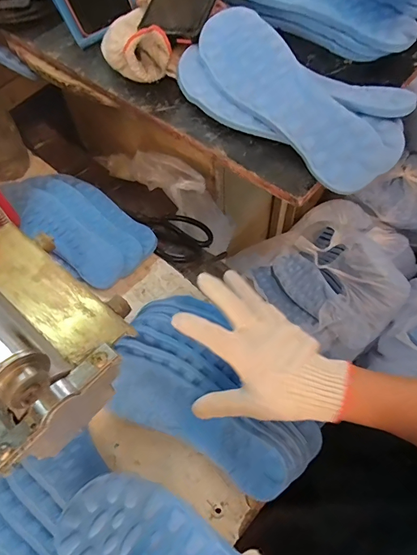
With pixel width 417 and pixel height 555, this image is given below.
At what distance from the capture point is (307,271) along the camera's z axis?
771mm

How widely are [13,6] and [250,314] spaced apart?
1.584ft

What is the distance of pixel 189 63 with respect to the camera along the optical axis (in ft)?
1.357

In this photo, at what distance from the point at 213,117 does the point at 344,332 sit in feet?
1.566

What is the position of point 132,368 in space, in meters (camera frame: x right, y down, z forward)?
(-0.080, 0.096, 0.393)

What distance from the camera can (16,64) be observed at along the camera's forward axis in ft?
1.678

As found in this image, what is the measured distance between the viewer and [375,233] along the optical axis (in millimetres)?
1025

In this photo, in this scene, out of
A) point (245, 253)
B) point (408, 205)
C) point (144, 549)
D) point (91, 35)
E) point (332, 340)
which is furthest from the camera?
point (408, 205)

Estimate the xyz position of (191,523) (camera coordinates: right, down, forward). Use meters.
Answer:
(-0.012, 0.177, 0.265)

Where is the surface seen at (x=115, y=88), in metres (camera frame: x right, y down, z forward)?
(-0.108, -0.220, 0.449)

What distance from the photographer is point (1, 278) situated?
298 mm

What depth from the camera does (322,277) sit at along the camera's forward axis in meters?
0.765

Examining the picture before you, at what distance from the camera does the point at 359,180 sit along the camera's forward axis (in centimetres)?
35.5

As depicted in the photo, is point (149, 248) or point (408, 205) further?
point (408, 205)

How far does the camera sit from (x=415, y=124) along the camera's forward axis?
42.09 inches

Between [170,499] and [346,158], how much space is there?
32.6 centimetres

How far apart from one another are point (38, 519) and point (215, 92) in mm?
455

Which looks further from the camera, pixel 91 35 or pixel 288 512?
pixel 91 35

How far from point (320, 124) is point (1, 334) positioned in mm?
321

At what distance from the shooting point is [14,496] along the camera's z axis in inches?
14.07

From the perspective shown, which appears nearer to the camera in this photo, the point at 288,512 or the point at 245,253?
the point at 288,512

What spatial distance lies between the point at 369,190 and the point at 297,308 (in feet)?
1.749

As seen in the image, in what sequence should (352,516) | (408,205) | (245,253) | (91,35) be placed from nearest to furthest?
1. (352,516)
2. (91,35)
3. (245,253)
4. (408,205)
